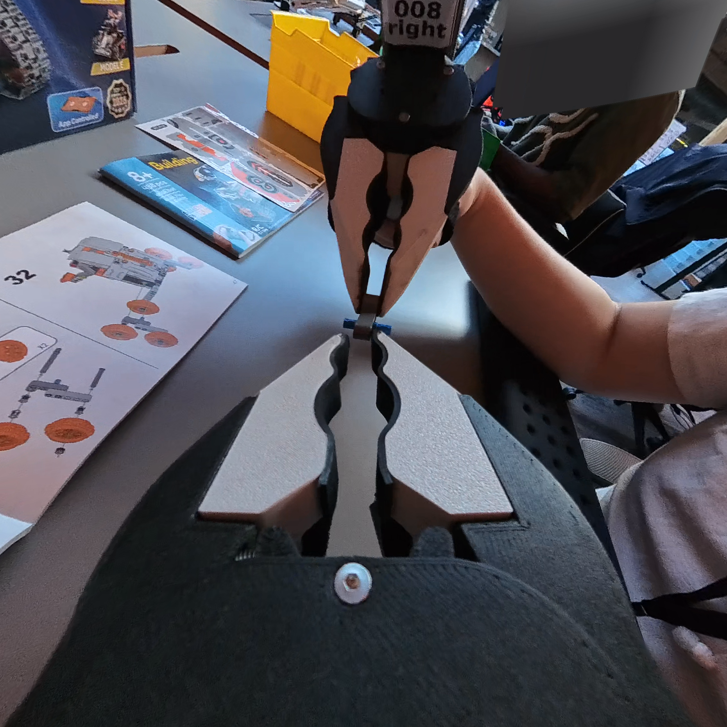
Prompt: Could you estimate how far the point at (359,195) is from the camera?
Response: It's roughly 173 millimeters from the lens.

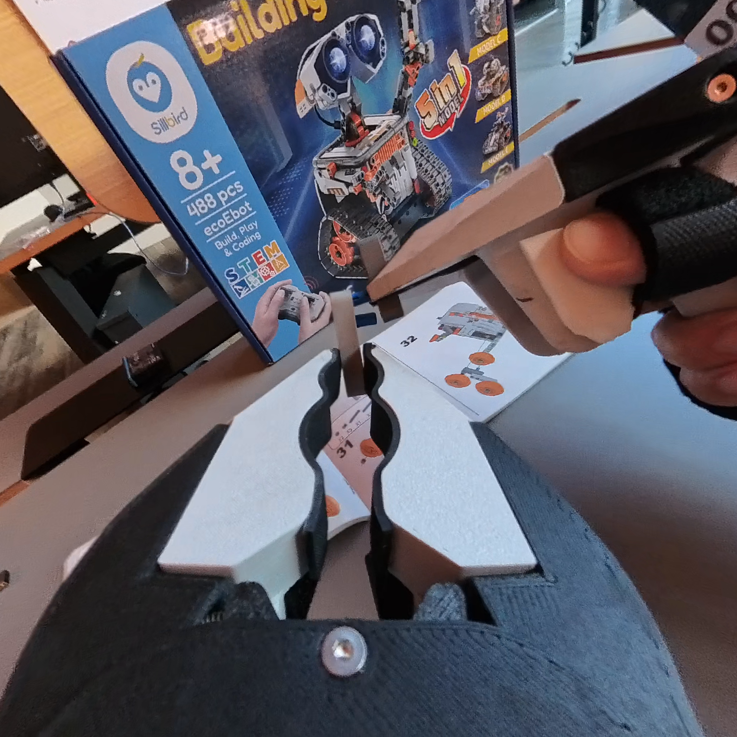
Prompt: Could you estimate how far the point at (594,357) is from the camera?
Response: It's roughly 231 millimeters from the lens.

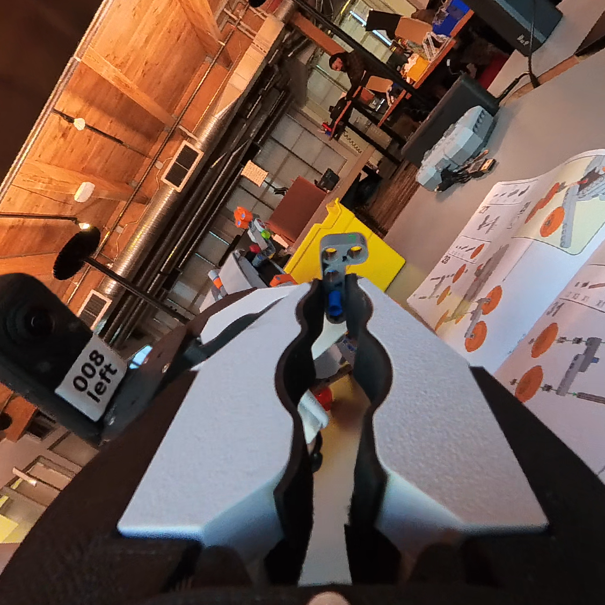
Prompt: Could you estimate how far the point at (191,559) is from the camera?
Response: It's roughly 61 millimeters from the lens.

